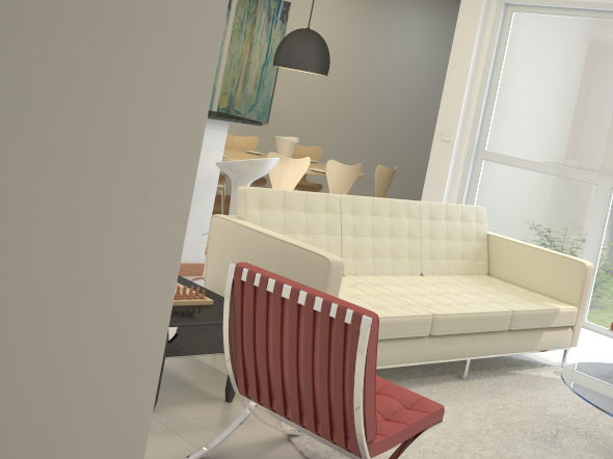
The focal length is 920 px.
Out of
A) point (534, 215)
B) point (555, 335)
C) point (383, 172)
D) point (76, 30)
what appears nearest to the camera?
point (76, 30)

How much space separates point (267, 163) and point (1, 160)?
469 cm

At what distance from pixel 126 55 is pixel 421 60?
451 inches

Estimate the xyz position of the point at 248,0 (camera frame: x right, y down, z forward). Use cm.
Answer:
(-67, -267, 1054)

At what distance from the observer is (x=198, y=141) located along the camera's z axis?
2.03 m

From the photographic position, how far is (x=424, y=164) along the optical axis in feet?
44.4

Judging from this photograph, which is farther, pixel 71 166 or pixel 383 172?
pixel 383 172

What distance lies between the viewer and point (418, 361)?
17.2 ft

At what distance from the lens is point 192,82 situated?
1.98m

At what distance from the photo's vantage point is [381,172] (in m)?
9.61

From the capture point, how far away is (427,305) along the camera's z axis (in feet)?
17.9

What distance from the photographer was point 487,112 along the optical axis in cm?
864

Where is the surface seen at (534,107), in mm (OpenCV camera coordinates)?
(2040, -1099, 8316)

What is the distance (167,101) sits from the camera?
1.95 meters

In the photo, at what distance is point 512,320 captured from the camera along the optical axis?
5790 mm

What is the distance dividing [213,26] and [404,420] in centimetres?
210

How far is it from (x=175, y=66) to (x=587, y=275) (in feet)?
16.1

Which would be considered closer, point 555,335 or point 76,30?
point 76,30

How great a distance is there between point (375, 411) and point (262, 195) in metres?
2.12

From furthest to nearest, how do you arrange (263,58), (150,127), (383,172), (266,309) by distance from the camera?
1. (263,58)
2. (383,172)
3. (266,309)
4. (150,127)

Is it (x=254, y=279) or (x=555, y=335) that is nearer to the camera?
(x=254, y=279)

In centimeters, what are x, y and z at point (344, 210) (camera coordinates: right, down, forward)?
(23, -12, 576)

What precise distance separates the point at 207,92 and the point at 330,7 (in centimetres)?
982
